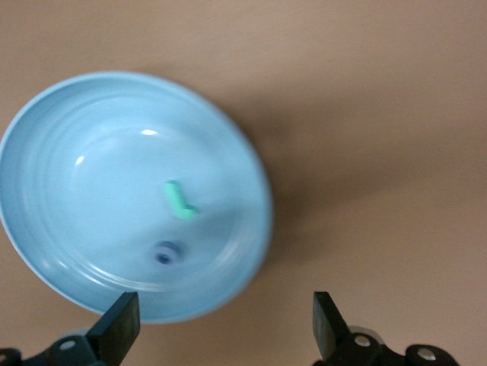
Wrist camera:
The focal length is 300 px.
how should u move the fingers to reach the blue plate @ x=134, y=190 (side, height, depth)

Left by 2.9in, then up by 2.1in, then forward by 2.5in.

